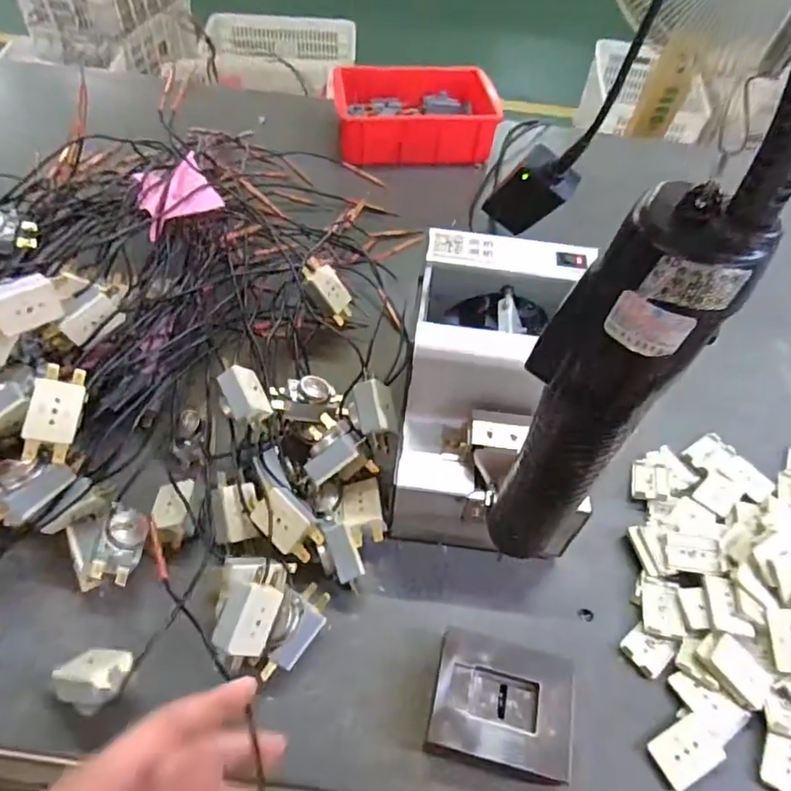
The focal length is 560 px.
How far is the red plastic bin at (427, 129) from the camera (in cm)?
72.7
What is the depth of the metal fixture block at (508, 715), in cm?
33.6
